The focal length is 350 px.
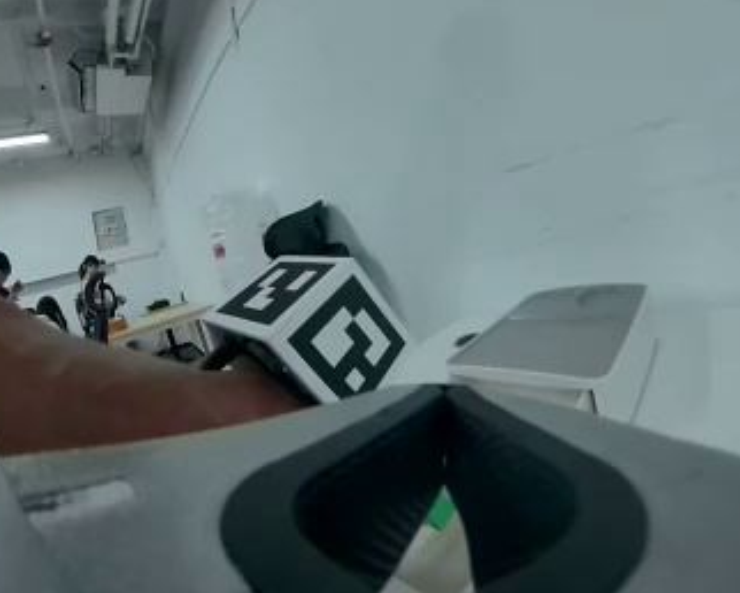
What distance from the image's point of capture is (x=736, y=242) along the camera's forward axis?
33.7 centimetres

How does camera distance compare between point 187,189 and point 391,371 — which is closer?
point 391,371

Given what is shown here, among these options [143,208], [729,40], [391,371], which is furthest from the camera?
[143,208]

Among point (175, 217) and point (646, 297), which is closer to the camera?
point (646, 297)

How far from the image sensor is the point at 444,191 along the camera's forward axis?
0.753m

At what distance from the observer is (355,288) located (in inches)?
7.27

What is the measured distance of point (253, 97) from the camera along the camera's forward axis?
1.394m

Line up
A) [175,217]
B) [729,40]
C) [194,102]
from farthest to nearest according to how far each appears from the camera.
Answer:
[175,217]
[194,102]
[729,40]

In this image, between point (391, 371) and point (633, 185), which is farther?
point (633, 185)

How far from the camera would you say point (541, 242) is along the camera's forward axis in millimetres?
608

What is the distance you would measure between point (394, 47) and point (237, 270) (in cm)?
107.5

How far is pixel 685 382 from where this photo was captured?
0.303 metres

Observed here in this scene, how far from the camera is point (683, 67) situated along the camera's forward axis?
301mm

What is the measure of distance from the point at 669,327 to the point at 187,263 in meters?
4.049

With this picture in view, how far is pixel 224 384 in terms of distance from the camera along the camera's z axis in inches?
7.09

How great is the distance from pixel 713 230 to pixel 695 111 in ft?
0.622

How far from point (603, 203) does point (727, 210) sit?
204mm

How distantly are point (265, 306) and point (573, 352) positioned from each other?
0.305 metres

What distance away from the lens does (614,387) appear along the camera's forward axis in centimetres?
28.0

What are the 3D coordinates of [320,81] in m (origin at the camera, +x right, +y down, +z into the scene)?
(-0.185, -0.671, 0.985)

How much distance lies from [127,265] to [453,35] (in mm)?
5584

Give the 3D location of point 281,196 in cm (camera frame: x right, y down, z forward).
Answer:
(-37.6, -39.9, 141.0)

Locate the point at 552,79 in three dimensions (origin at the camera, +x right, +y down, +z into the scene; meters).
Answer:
(0.313, -0.374, 0.469)
